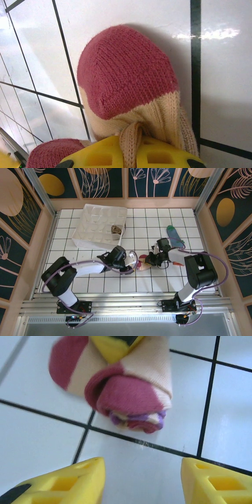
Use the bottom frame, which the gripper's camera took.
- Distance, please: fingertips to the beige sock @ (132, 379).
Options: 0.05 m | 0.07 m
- 0.05 m
